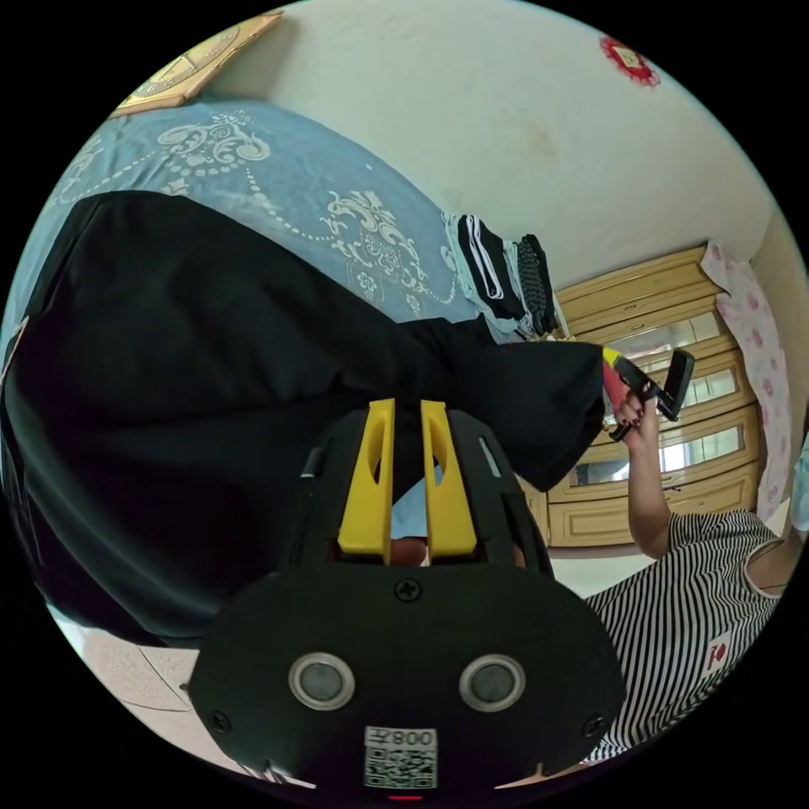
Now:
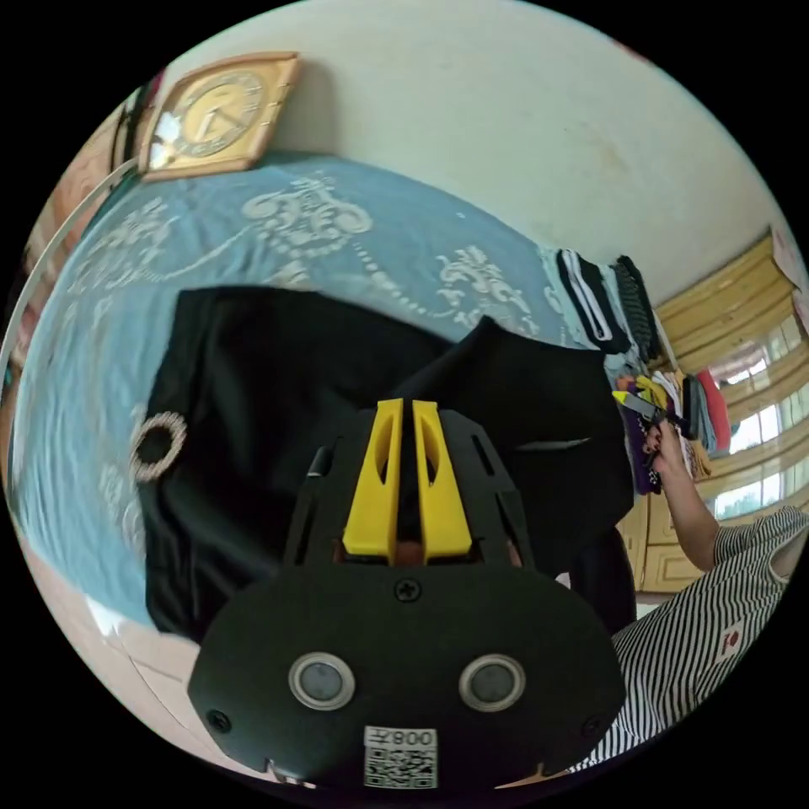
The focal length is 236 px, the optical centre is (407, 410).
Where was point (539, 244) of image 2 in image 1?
[445, 211]
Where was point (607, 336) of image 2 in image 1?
[499, 297]
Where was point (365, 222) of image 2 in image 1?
[264, 153]
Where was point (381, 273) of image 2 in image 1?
[262, 194]
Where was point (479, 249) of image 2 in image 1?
[376, 196]
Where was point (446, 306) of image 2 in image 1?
[325, 232]
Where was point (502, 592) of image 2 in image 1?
on the gripper
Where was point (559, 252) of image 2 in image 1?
[462, 218]
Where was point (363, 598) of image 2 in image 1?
on the gripper
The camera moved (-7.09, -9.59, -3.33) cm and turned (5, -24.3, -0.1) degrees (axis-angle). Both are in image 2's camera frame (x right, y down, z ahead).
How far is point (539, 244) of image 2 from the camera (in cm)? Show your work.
In image 1: (445, 211)
Lens distortion: too large to triangulate
Depth by eye ≈ 84.0 cm
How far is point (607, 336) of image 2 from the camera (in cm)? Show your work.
In image 1: (499, 297)
Lens distortion: too large to triangulate
Depth by eye ≈ 62.8 cm
